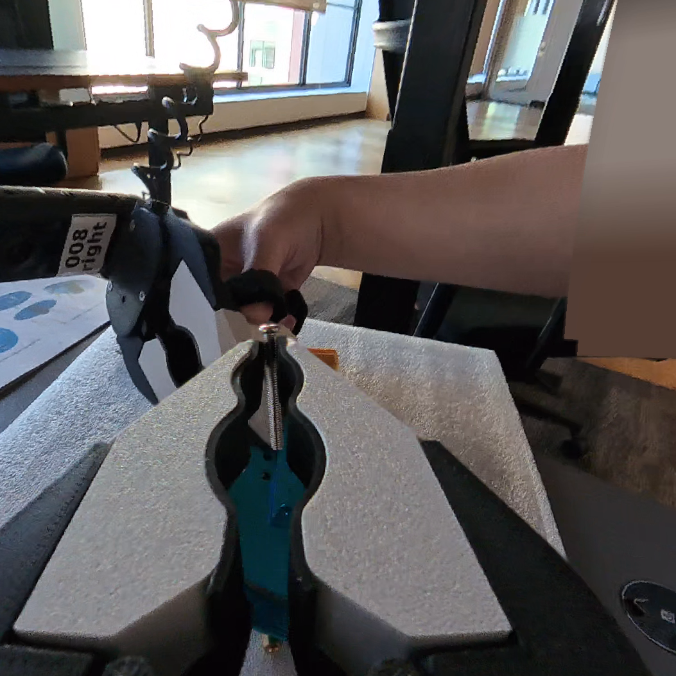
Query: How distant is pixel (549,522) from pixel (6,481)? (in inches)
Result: 10.2 inches.
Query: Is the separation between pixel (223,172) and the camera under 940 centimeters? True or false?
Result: True.
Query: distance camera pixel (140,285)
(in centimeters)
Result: 26.9 centimeters.
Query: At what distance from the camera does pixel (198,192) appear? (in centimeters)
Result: 334.4 centimeters.
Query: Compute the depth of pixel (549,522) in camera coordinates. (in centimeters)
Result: 25.4 centimeters.
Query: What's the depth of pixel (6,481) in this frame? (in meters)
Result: 0.220 meters.
